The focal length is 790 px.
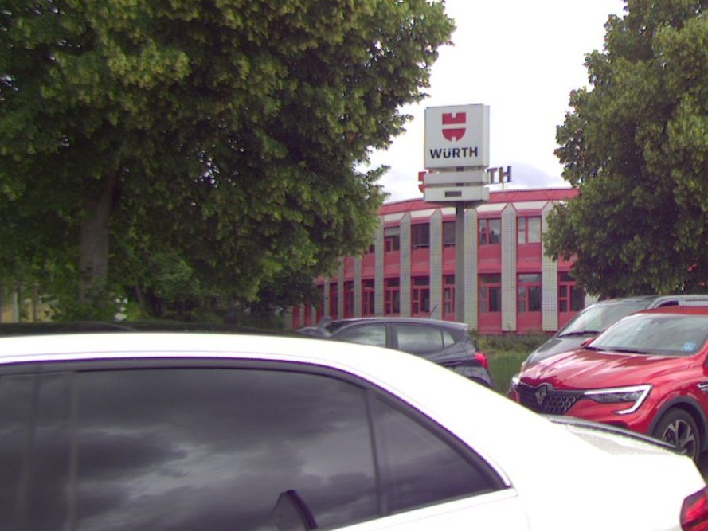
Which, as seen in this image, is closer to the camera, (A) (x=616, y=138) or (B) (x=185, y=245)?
(B) (x=185, y=245)

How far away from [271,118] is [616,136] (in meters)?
10.5

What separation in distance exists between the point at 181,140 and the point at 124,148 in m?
0.70

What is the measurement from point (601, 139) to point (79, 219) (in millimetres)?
12411

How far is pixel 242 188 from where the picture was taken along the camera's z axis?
11926mm

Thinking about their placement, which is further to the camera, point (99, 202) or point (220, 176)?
point (99, 202)

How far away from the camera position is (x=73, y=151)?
39.8 feet

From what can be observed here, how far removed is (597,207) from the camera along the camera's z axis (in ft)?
60.2

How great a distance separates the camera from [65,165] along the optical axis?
12157mm

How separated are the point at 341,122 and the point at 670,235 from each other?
32.5ft

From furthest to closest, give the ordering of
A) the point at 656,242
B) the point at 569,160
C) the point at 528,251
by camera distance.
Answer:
1. the point at 528,251
2. the point at 569,160
3. the point at 656,242

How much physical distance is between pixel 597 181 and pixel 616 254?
1.79 metres

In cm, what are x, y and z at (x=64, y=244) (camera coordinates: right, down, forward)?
(-453, -30, 1372)

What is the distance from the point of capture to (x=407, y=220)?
43.7 metres

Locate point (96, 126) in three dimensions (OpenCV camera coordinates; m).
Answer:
(-3.65, -1.94, 12.48)

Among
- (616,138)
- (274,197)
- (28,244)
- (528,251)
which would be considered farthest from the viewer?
(528,251)

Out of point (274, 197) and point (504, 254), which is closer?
point (274, 197)

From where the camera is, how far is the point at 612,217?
1816 centimetres

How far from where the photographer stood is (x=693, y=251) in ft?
62.6

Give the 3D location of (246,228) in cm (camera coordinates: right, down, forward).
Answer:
(-152, -53, 1217)

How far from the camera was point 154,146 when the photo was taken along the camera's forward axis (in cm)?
1107

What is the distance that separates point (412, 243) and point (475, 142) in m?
16.9

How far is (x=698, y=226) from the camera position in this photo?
1625 centimetres
